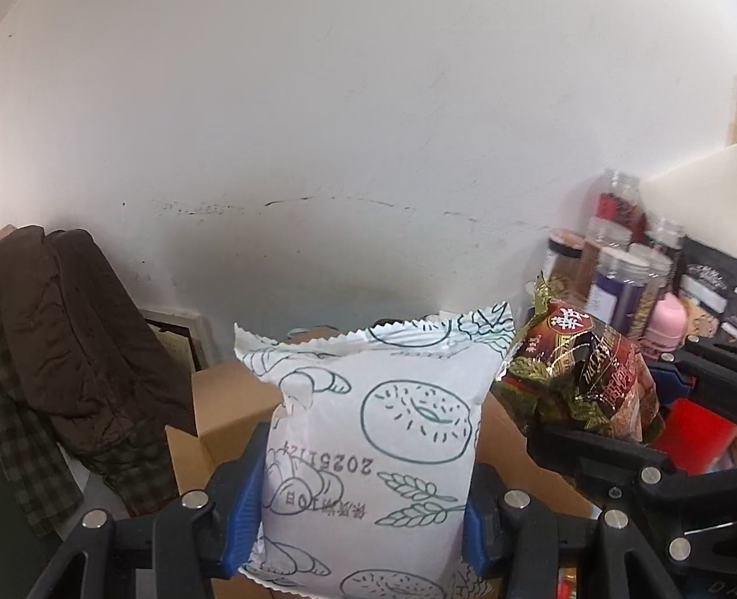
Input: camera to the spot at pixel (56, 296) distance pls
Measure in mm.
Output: 459
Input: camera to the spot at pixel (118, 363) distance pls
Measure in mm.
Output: 589
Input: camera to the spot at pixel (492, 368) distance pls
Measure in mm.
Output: 97
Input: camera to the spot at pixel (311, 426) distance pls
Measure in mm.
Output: 86
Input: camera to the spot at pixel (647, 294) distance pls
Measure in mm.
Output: 314
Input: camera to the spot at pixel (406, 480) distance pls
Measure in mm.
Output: 79
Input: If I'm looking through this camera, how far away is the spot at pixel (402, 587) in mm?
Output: 74
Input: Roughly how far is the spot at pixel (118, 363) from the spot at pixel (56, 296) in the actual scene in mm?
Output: 199
